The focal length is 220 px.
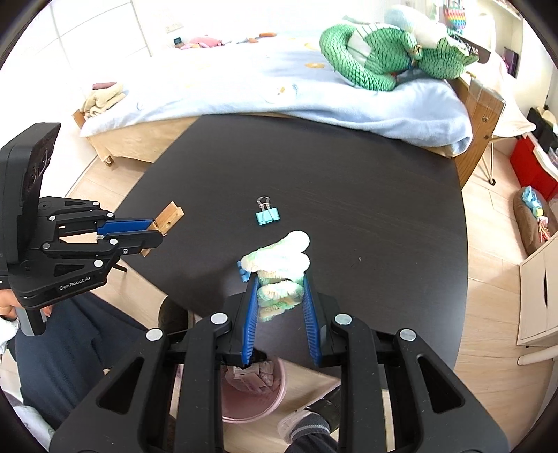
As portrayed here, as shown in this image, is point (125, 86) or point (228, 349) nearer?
point (228, 349)

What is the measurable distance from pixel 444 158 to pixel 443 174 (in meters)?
0.052

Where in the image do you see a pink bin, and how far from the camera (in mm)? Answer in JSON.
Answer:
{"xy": [255, 401], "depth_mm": 379}

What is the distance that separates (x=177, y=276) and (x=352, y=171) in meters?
0.287

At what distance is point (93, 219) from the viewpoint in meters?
0.140

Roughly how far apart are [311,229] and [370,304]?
0.112m

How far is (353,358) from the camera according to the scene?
0.055 meters

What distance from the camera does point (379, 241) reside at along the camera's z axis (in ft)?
0.777

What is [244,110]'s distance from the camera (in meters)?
0.433

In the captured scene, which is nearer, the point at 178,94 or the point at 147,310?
the point at 178,94

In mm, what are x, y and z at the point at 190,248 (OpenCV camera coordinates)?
(-117, 30, 267)

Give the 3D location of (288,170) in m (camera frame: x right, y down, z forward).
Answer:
(0.014, -0.084, 0.319)

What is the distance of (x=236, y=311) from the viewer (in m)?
0.085

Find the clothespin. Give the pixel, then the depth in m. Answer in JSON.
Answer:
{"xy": [169, 216], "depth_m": 0.172}

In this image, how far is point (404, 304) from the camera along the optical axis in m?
0.192

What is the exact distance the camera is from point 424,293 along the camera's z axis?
7.58 inches

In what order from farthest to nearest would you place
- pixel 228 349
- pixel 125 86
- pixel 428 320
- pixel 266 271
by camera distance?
pixel 125 86 > pixel 428 320 > pixel 266 271 > pixel 228 349

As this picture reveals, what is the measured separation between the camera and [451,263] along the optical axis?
0.666 feet
